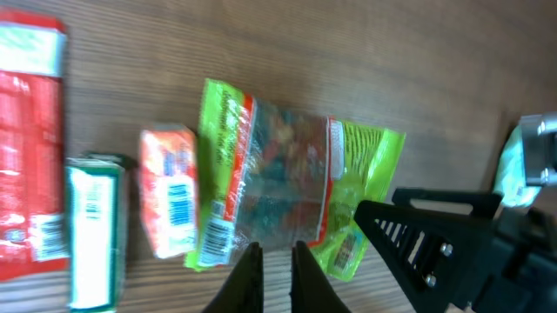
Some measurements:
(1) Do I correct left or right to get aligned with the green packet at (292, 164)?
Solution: right
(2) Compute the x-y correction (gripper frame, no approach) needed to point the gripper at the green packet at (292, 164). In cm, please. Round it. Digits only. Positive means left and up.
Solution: [-1, -3]
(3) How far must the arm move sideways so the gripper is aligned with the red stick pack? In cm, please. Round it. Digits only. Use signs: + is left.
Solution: 15
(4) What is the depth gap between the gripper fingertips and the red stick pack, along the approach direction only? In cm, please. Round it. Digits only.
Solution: 6
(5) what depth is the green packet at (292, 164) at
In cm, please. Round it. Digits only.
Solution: 22
